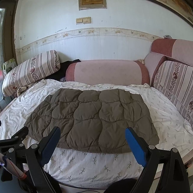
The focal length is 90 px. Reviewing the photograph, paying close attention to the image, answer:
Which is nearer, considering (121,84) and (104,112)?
(104,112)

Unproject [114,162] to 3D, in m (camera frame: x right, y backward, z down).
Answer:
(0.063, -0.243, 0.222)

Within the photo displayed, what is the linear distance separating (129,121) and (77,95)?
257 mm

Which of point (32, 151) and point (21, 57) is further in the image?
point (21, 57)

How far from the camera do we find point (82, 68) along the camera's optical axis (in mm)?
813

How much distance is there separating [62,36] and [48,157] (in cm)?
118.6

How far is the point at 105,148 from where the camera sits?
0.240m

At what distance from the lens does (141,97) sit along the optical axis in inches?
17.05

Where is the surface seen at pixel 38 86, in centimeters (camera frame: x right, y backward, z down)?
(-56.5, -76.0, -10.4)

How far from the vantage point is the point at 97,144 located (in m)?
0.246

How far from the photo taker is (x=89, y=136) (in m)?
0.257

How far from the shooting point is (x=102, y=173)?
0.210m

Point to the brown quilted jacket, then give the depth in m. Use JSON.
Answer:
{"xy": [92, 120], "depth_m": 0.303}

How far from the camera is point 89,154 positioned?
0.902 feet

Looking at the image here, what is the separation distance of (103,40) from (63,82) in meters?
0.645

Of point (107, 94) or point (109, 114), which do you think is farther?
point (107, 94)

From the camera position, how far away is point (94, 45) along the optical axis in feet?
3.066

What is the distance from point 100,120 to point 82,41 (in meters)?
0.961
